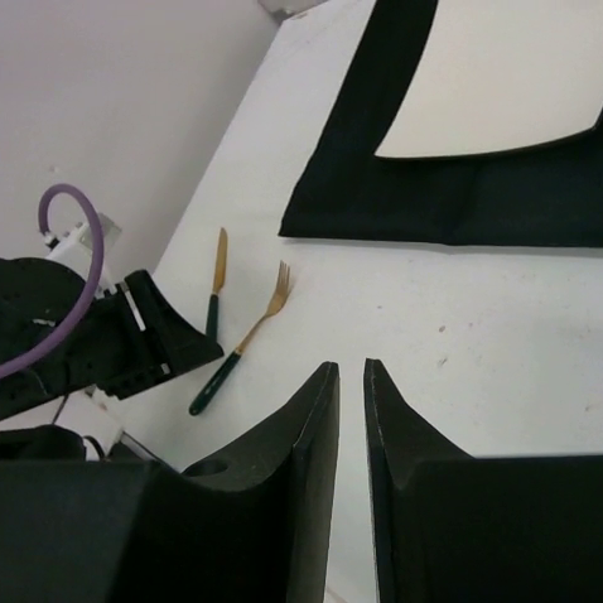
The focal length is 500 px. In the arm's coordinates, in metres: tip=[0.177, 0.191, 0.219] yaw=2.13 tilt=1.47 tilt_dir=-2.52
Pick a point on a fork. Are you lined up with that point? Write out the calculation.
Fork: pixel (284, 276)
Where the gripper would land, going straight down: (574, 493)
Error right in the picture: about -0.240 m
Error up in the picture: about 0.253 m
Picture right, in the arm's axes = (cos(yaw), sin(yaw)) = (cos(2.13), sin(2.13)) = (-0.531, 0.848)
Picture up, in the arm's axes = (-sin(yaw), cos(yaw)) = (-0.848, -0.531)
Move = error right * picture right + error up * picture up = -0.240 * (-0.531, 0.848) + 0.253 * (-0.848, -0.531) = (-0.087, -0.338) m
Goal = tip + move = (0.177, 0.191) + (-0.087, -0.338) = (0.090, -0.147) m
Distance to move = sqrt((-0.087)^2 + (-0.338)^2) = 0.349 m
Lined up (within 0.02 m)? 0.349 >= 0.02, so no
